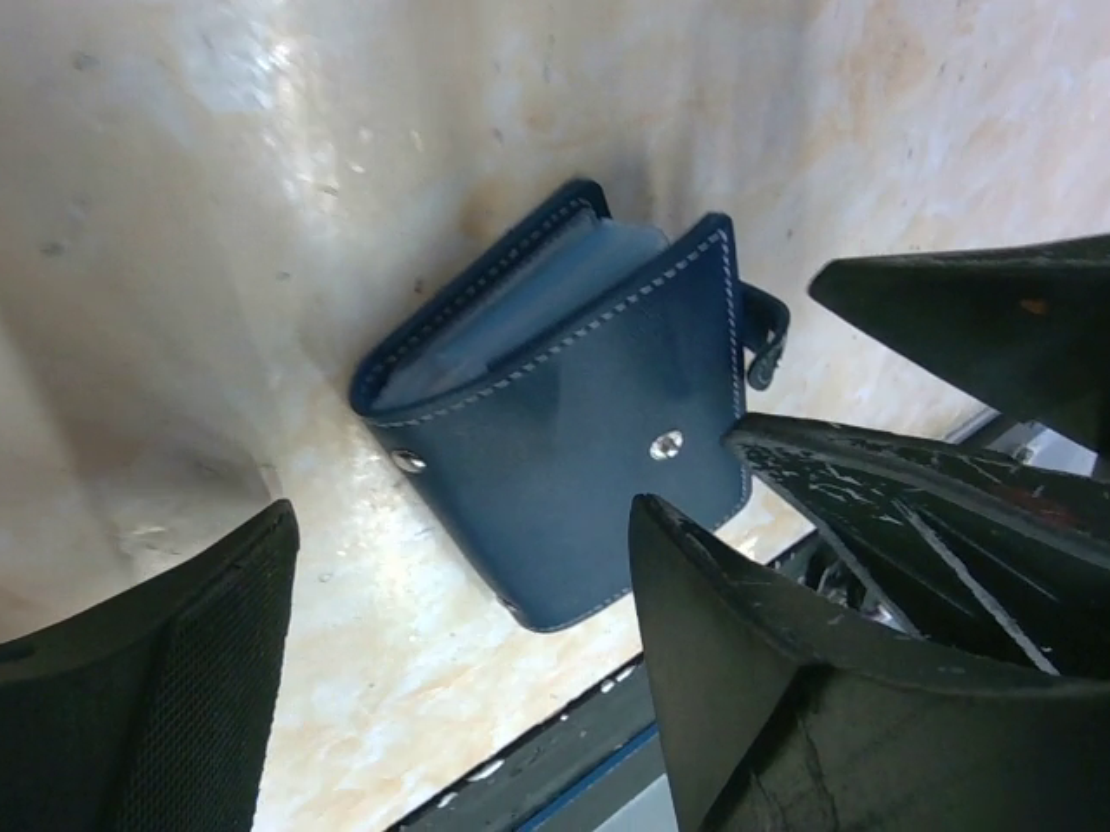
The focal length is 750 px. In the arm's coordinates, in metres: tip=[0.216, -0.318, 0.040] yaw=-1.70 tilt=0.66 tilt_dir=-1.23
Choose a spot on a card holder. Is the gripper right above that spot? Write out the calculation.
Card holder: pixel (550, 399)
Spot straight below the gripper: (448, 494)
Error right in the image ~ 0.019 m
Error up in the image ~ 0.020 m
Image right, in the arm's axes = (cos(yaw), sin(yaw)) = (cos(-1.70), sin(-1.70)) = (-0.129, -0.992)
Image up, in the arm's axes = (-sin(yaw), cos(yaw)) = (0.992, -0.129)
Move = error right * image right + error up * image up = 0.019 * (-0.129, -0.992) + 0.020 * (0.992, -0.129) = (0.017, -0.021) m
Goal = tip + move = (0.216, -0.318) + (0.017, -0.021) = (0.233, -0.339) m
Distance to move = sqrt(0.017**2 + (-0.021)**2) = 0.027 m
Lined up (within 0.02 m)? 0.027 >= 0.02, so no
